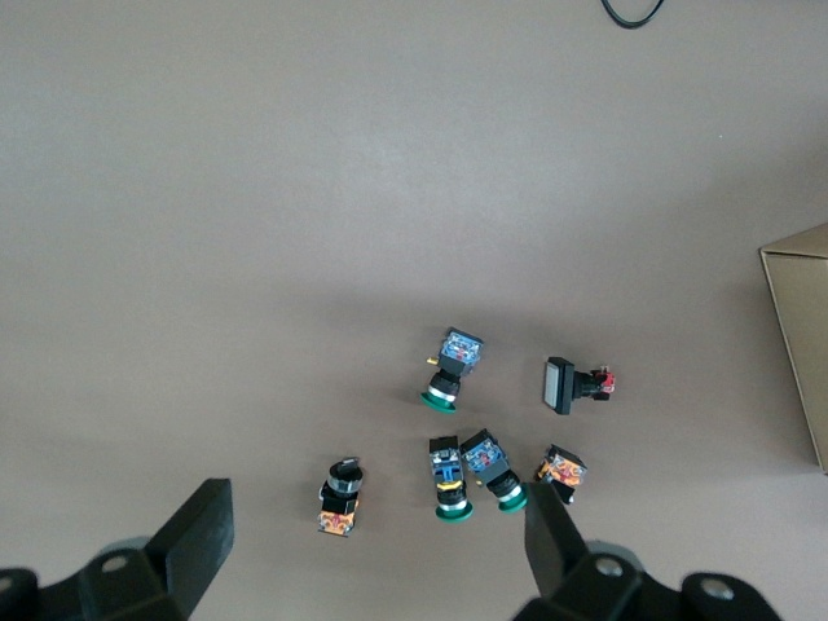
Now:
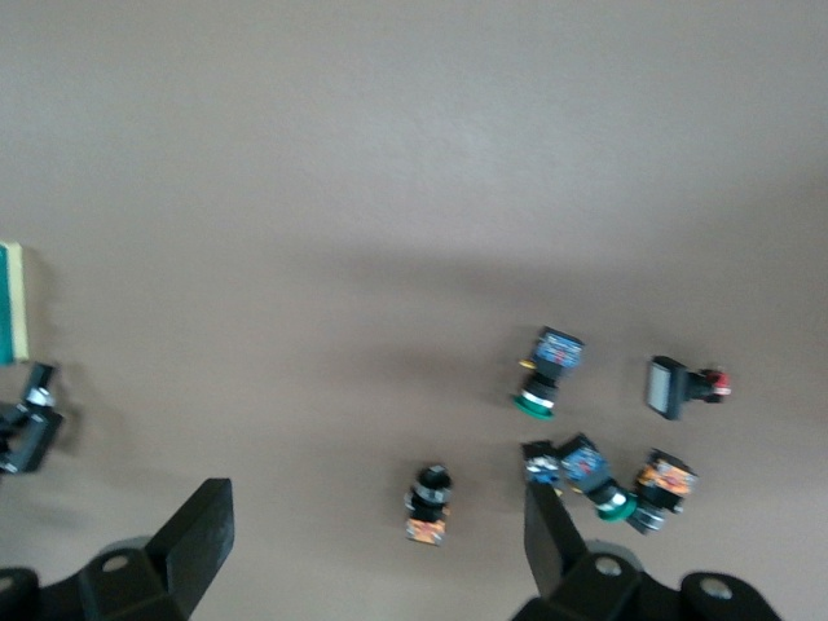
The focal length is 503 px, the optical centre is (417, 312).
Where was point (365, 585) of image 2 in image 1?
[278, 579]
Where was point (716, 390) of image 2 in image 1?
[604, 388]
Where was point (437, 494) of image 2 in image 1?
[349, 486]
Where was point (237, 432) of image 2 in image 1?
[155, 424]
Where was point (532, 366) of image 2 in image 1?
[436, 363]
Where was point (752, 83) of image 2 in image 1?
[627, 116]
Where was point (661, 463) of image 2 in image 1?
[556, 457]
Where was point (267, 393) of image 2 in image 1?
[186, 386]
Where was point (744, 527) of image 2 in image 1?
[632, 518]
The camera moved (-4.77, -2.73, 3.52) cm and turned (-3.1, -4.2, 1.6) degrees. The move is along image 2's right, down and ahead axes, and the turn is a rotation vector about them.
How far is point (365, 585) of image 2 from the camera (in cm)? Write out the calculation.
Same point in image 1: (278, 579)
Lens distortion: small
Corrected for the turn = (278, 579) rotated by (3.1, 4.2, -1.6) degrees = (327, 544)
Shift in y = 544 - 585 = -41 px
Pixels from centre = 544 - 312 = 232 px
Depth = (focal length * move down - pixels from centre * move ahead) / shift = (503 * (-2.73) - 232 * 3.52) / (-41) = (-1373.19 - 816.64) / (-41) = -2189.83 / (-41) = 53.4 cm
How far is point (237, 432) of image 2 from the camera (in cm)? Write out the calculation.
Same point in image 1: (155, 424)
Lens distortion: small
Corrected for the turn = (155, 424) rotated by (3.1, 4.2, -1.6) degrees = (205, 399)
Shift in y = 399 - 432 = -33 px
Pixels from centre = 399 - 312 = 87 px
Depth = (focal length * move down - pixels from centre * move ahead) / shift = (503 * (-2.73) - 87 * 3.52) / (-33) = (-1373.19 - 306.24) / (-33) = -1679.43 / (-33) = 50.9 cm
